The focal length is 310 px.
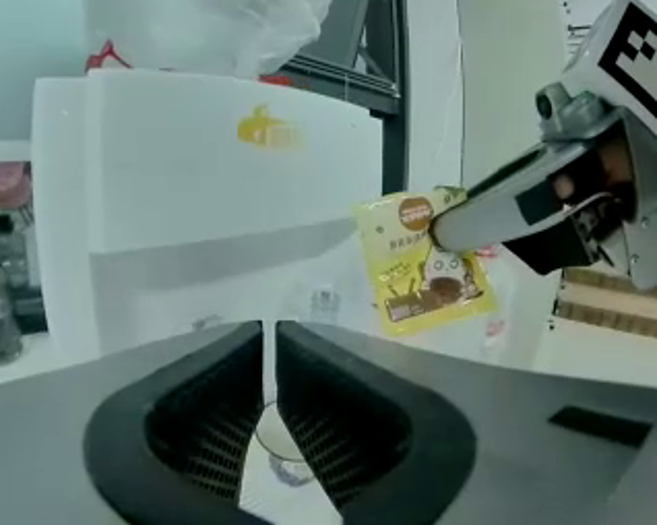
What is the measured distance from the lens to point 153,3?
173mm

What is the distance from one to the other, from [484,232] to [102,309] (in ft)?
0.760

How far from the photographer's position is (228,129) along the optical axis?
0.603ft

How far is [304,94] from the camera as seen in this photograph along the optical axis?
8.94 inches

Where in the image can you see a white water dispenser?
(193, 218)

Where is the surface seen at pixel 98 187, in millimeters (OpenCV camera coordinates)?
(-123, -35, 136)

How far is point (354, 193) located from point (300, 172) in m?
0.080

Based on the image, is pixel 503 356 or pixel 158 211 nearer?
pixel 158 211

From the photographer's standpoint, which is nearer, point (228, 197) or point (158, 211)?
point (158, 211)

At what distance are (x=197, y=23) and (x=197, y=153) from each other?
0.451 feet

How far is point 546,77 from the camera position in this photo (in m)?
1.026

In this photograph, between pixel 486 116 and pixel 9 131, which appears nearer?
pixel 9 131

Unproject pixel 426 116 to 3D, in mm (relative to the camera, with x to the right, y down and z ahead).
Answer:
(497, -673, 1387)

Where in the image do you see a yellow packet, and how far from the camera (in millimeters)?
(426, 269), 215 millimeters

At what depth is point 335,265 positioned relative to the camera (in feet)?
1.028

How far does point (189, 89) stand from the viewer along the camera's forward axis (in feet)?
0.514

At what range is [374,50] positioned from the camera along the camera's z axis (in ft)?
4.546

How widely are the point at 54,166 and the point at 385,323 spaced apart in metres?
0.221

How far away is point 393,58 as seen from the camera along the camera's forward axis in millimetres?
1343
